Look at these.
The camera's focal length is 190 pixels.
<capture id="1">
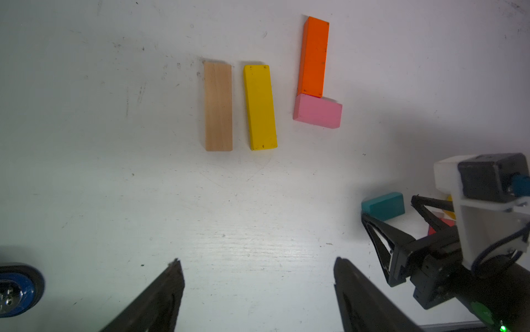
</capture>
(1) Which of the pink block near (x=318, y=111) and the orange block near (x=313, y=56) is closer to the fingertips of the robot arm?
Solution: The pink block.
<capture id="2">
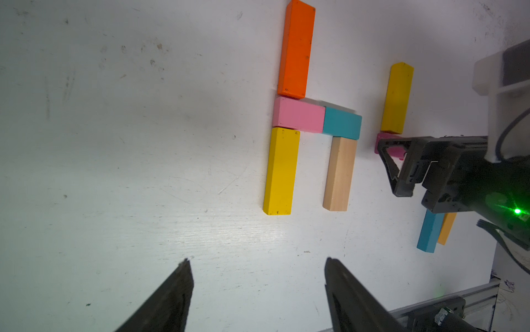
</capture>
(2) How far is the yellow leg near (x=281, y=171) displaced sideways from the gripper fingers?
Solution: It comes to 2.0cm right.
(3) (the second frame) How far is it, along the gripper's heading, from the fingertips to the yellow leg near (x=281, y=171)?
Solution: The yellow leg near (x=281, y=171): 11.3cm.
